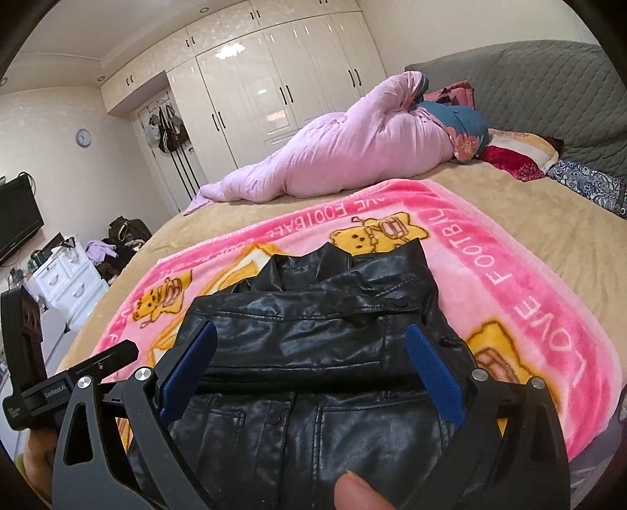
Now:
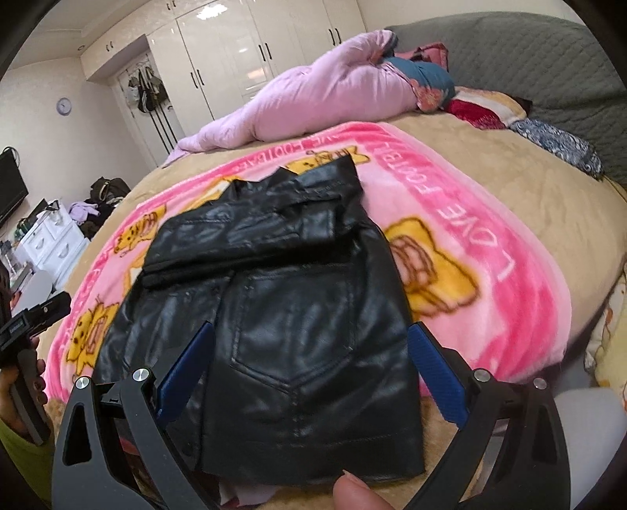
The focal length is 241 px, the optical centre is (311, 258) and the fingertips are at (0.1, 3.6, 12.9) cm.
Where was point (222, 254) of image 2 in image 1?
[279, 374]
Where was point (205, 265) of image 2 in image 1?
[256, 381]
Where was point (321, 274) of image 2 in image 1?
[407, 409]
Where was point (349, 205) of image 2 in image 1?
[428, 311]
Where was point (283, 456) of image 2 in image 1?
out of view
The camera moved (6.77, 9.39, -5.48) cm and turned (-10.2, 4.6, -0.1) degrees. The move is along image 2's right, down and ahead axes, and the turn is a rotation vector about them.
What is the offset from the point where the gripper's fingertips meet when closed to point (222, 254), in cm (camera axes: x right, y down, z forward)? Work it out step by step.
Same point in image 1: (279, 374)
Lens distortion: too large to triangulate
Estimated depth ≈ 33.1 cm
Right of the camera ≈ -12.9 cm
Down from the camera ≈ -0.5 cm
From the fingertips = (right, down, depth) - fingertips = (-12.9, -0.5, 33.1) - (0.1, 3.6, 12.9) = (-13.0, -4.1, 20.2) cm
Is that point where the fingertips would close? no
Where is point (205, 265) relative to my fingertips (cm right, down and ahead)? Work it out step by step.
Same point in image 1: (256, 381)
Lens distortion: too large to triangulate
Estimated depth ≈ 34.0 cm
Right of the camera ≈ -16.1 cm
Down from the camera ≈ 1.0 cm
From the fingertips = (right, down, depth) - fingertips = (-16.1, 1.0, 34.0) - (0.1, 3.6, 12.9) = (-16.2, -2.6, 21.1) cm
Is that point where the fingertips would close? no
